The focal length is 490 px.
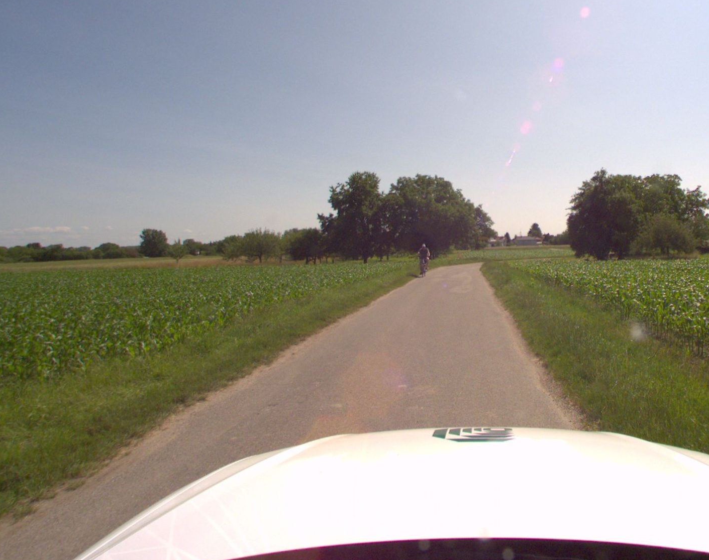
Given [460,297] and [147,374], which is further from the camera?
[460,297]

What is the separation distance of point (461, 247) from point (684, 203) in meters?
32.7

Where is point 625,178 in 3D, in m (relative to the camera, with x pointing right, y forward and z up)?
(31.00, 50.26, 11.43)

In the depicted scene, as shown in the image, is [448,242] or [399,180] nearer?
[448,242]

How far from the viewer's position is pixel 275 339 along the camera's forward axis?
27.6ft

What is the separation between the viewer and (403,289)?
63.7 feet

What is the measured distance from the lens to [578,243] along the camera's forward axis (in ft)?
163

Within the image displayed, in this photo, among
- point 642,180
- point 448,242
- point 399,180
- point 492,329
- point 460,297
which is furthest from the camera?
point 399,180

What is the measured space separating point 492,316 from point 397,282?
11460 mm

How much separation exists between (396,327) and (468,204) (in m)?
60.6

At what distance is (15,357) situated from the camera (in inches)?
423

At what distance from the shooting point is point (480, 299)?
14.2 metres

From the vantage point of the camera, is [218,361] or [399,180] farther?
[399,180]

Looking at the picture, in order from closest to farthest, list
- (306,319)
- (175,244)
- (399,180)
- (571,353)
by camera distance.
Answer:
(571,353), (306,319), (399,180), (175,244)

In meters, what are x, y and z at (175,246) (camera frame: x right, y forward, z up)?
(-25.37, 79.66, 5.14)

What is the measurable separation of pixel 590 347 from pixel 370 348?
3.42 meters

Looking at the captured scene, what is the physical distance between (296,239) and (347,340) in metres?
63.7

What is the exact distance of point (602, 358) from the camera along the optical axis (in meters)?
5.43

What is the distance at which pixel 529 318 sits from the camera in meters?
9.35

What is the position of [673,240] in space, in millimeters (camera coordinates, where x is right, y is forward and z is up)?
(29810, 40501, 3413)

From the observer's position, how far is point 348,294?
50.0 ft

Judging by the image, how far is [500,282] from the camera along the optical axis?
1752 cm

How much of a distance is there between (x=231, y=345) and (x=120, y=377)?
1.76 meters
